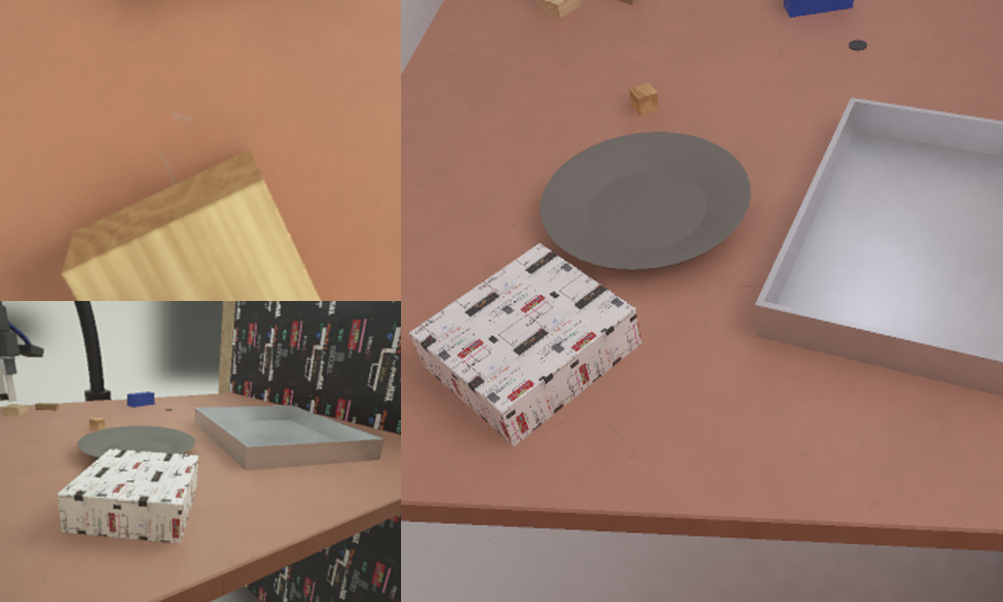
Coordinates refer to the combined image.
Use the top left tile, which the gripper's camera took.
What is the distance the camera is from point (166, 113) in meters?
0.144

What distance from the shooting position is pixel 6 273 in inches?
5.95

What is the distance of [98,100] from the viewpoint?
0.143 m

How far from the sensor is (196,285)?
131mm

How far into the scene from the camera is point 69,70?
0.141 meters

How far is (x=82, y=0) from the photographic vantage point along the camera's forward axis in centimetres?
13.7

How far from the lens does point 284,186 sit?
149mm

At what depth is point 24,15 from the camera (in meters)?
0.137

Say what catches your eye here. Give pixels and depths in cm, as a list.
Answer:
- block (194,276): 13.1 cm
